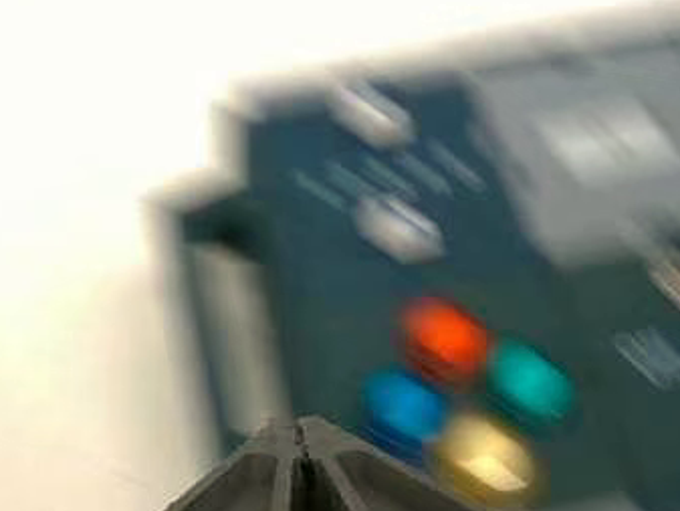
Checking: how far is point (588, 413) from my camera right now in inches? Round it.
13

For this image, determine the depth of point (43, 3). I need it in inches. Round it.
20

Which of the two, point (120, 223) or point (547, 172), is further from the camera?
point (120, 223)

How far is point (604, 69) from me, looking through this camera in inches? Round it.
16

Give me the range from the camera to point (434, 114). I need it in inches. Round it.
16

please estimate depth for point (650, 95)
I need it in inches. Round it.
16

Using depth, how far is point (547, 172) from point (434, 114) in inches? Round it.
2

